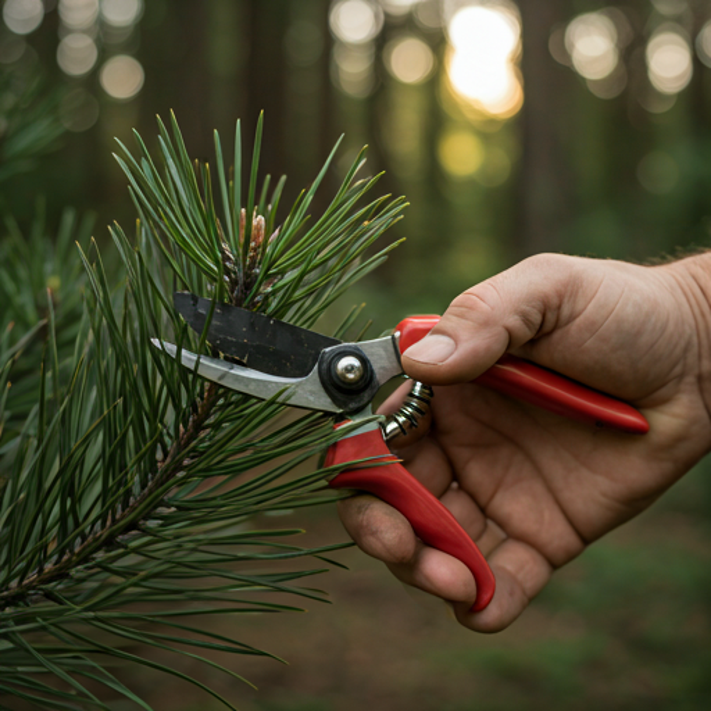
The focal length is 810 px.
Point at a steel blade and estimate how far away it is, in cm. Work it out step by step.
Pixel: (256, 381)
Opposite edges: (152, 342), (340, 408)
Span in the image = √((340 - 152)² + (408 - 342)²) = 199 px
True span ≈ 6.3 cm
Depth = focal length · true span / span in the image = 810 · 6.3 / 199 = 25.6 cm
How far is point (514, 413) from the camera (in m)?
0.414
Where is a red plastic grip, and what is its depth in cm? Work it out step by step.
Pixel: (542, 385)
Opposite edges: (397, 327), (647, 429)
Span in the image = √((647 - 397)² + (429 - 327)²) = 270 px
True span ≈ 10.9 cm
Depth = focal length · true span / span in the image = 810 · 10.9 / 270 = 32.7 cm
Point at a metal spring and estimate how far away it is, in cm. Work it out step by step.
Pixel: (408, 411)
Opposite edges: (385, 440), (429, 386)
Span in the image = √((429 - 385)² + (440 - 386)²) = 70 px
True span ≈ 2.7 cm
Depth = focal length · true span / span in the image = 810 · 2.7 / 70 = 31.2 cm
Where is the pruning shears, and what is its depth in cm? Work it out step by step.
Pixel: (353, 396)
Opposite edges: (153, 342), (640, 433)
Span in the image = √((640 - 153)² + (433 - 342)²) = 495 px
True span ≈ 17.5 cm
Depth = focal length · true span / span in the image = 810 · 17.5 / 495 = 28.6 cm
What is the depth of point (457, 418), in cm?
40.6
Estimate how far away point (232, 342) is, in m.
0.260
